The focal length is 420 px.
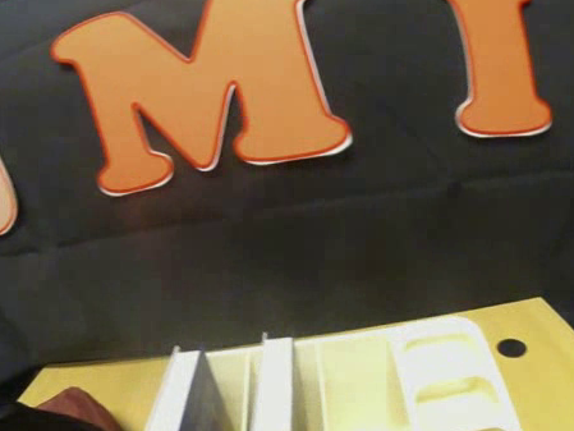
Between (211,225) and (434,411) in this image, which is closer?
(434,411)

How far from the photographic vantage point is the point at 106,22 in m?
0.46

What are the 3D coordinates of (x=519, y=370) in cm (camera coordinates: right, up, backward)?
(37.9, -24.6, -53.3)

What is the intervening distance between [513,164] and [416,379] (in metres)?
0.40

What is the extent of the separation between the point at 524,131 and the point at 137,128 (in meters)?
0.56

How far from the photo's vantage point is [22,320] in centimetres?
63.9

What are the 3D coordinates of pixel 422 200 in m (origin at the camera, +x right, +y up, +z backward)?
(0.200, 0.033, -0.589)

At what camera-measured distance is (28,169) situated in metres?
0.54

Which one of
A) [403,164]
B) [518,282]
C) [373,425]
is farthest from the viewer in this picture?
[518,282]

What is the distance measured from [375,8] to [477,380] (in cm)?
51.2

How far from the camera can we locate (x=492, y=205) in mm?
596

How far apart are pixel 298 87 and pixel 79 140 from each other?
31.1 cm

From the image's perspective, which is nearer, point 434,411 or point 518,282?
point 434,411

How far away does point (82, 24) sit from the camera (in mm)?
461

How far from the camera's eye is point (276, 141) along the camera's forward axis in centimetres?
54.0

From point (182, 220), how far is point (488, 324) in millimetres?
568

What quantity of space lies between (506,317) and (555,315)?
11.1 centimetres

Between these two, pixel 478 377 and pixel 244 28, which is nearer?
pixel 478 377

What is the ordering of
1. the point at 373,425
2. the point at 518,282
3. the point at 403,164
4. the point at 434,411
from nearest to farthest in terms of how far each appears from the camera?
1. the point at 434,411
2. the point at 373,425
3. the point at 403,164
4. the point at 518,282

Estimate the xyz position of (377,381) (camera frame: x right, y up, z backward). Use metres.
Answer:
(0.116, -0.220, -0.451)

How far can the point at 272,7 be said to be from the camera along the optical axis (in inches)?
18.40

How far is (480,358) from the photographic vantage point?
0.38 meters

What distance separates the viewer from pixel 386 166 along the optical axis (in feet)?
1.85
